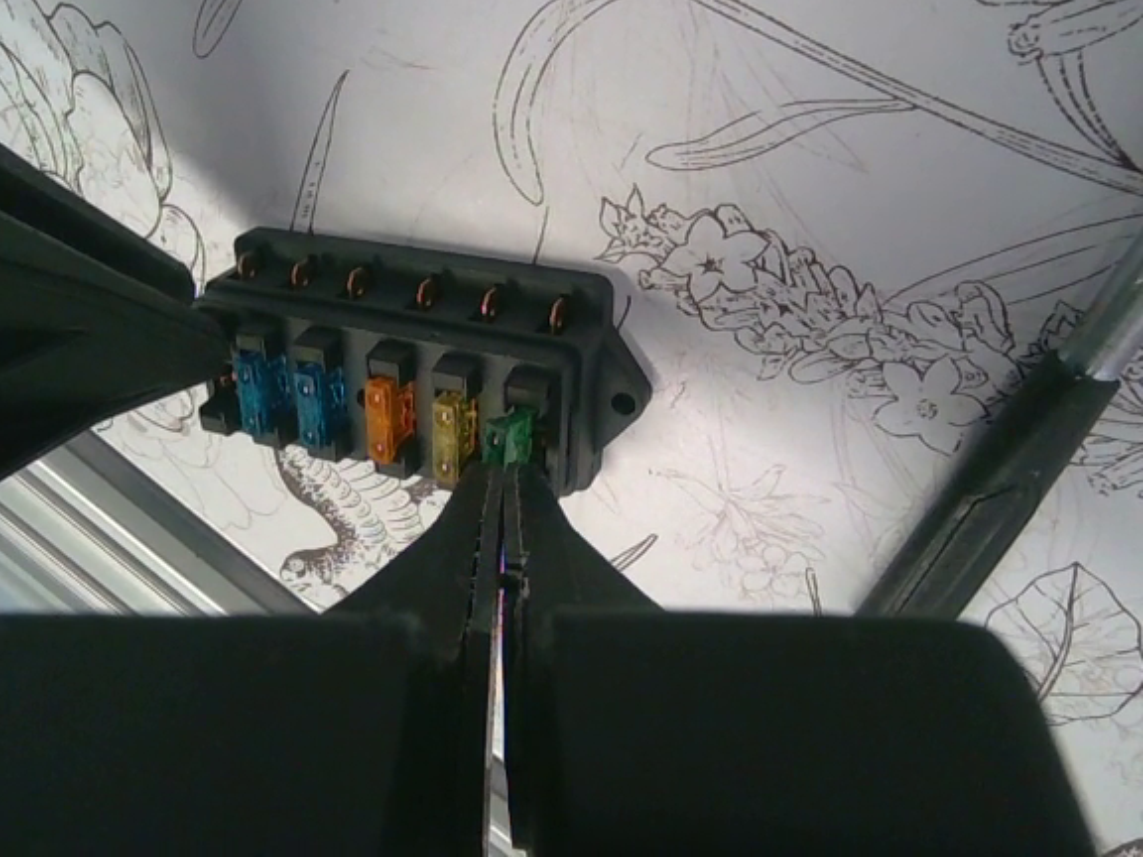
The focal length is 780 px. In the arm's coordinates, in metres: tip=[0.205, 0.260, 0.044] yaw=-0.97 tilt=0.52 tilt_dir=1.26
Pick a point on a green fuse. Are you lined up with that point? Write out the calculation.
Green fuse: pixel (510, 435)
Spot straight below the gripper: (552, 381)
Gap right in the picture: about 0.003 m
Gap up in the picture: about 0.006 m (measured in the arm's xy plane; from this camera angle, the point appears below the landing spot)
Picture right, in the arm's axes = (cos(yaw), sin(yaw)) = (cos(-0.97), sin(-0.97)) = (0.565, -0.825)
Picture up, in the arm's axes = (-sin(yaw), cos(yaw)) = (0.825, 0.565)
Move = gap right * picture right + gap up * picture up = 0.003 * (0.565, -0.825) + 0.006 * (0.825, 0.565) = (0.007, 0.001) m
Target = tip + move = (0.205, 0.260) + (0.007, 0.001) = (0.212, 0.261) m
Distance to move = sqrt(0.007^2 + 0.001^2) = 0.007 m
Lined up (within 0.02 m)? 0.007 < 0.02, so yes
